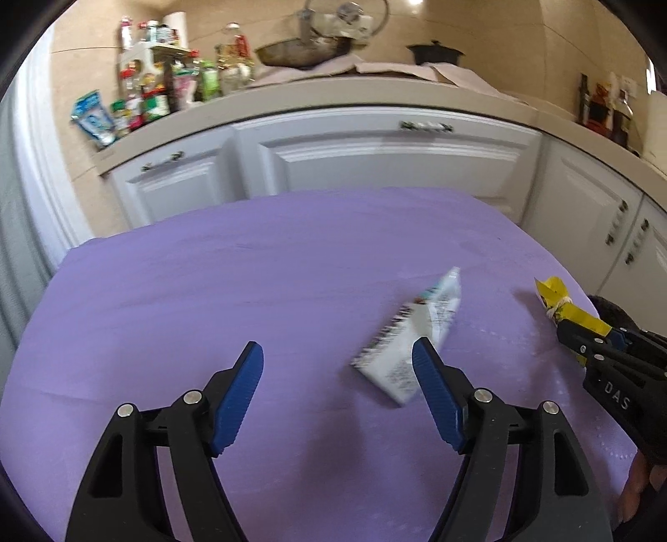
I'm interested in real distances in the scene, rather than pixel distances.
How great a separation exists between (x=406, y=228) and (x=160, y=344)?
26.6cm

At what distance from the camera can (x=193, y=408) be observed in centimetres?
6.6

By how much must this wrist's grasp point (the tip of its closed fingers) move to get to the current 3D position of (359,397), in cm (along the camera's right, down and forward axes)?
(1.3, 3.5, 0.9)

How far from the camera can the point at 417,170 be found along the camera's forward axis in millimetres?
521

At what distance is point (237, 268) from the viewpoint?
0.776ft

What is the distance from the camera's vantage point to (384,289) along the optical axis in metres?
0.204

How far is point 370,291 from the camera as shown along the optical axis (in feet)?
0.671

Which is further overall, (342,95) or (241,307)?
(342,95)

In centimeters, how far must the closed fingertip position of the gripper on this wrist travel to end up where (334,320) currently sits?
5.5

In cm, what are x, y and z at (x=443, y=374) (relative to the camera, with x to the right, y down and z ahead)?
(4.1, 3.6, 8.7)

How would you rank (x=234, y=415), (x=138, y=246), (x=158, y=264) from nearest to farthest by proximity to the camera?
(x=234, y=415) → (x=158, y=264) → (x=138, y=246)

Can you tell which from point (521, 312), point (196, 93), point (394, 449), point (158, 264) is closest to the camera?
point (394, 449)

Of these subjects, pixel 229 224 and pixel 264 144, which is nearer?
pixel 229 224

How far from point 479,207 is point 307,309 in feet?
0.919

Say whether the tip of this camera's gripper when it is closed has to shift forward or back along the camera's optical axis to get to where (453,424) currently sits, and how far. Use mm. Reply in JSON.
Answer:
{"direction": "back", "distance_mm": 63}

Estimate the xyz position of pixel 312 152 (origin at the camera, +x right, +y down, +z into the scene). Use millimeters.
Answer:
(-51, -259, 474)

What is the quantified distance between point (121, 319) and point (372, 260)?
26.5 centimetres

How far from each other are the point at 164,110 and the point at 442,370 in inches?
28.86

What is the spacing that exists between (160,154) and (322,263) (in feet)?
1.727

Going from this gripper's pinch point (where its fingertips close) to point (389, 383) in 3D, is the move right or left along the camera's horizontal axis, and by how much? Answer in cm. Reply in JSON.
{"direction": "right", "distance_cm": 2.9}

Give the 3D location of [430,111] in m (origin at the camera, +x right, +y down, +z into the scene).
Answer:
(0.199, -0.358, 0.433)

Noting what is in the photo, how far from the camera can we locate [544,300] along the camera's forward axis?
0.167m

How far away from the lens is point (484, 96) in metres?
0.418

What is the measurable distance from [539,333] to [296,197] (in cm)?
32.3

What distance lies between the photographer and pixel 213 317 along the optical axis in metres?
0.192

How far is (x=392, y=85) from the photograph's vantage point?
0.410m
